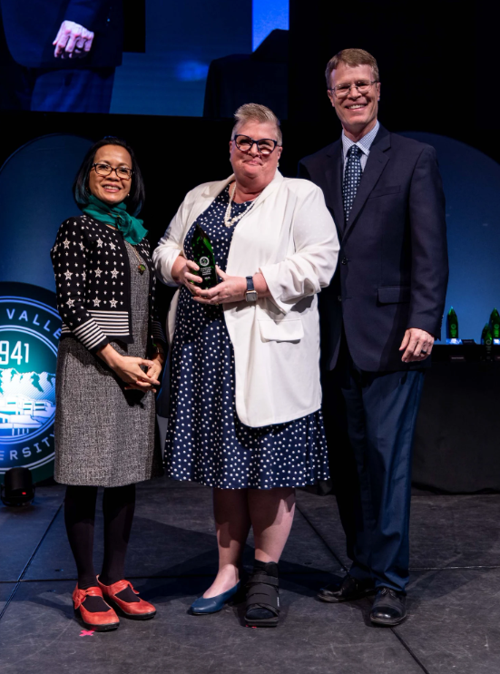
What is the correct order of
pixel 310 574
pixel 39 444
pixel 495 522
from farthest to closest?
pixel 39 444 → pixel 495 522 → pixel 310 574

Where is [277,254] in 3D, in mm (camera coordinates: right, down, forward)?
(84, -254, 2279)

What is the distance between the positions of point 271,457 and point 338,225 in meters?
0.78

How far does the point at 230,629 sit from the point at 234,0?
12.3ft

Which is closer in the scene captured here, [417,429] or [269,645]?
[269,645]

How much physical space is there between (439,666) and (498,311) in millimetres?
3229

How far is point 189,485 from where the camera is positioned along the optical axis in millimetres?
4336

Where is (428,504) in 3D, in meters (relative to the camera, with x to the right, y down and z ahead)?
(0.94, 0.89, 3.92)

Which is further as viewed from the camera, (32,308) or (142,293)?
(32,308)

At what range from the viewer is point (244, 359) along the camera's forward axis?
7.38 feet

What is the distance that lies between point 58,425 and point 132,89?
110 inches

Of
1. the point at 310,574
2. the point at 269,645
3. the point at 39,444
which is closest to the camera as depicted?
the point at 269,645

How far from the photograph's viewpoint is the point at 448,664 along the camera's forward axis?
6.61 ft

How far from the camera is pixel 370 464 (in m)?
2.39

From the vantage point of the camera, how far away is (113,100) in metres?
4.47

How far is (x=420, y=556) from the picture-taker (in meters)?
3.00

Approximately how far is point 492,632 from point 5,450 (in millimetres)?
2896

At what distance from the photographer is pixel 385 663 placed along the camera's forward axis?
202cm

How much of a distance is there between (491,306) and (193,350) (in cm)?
307

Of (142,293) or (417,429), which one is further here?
(417,429)

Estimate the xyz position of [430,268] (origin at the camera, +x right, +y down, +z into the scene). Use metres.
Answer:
(0.56, -0.21, 2.28)

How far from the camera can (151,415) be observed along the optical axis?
240 centimetres

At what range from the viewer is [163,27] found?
4.54m
